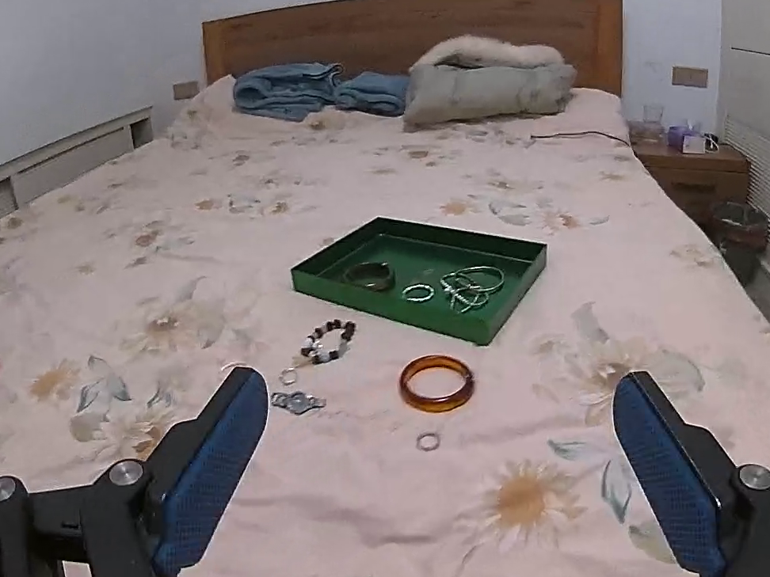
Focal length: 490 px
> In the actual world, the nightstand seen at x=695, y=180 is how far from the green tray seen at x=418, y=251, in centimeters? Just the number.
129.6
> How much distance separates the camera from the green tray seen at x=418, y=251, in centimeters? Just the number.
77.0
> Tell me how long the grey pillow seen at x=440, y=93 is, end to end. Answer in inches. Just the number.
20.7
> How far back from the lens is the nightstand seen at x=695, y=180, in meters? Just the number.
1.604
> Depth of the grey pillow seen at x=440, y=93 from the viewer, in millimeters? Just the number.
1492
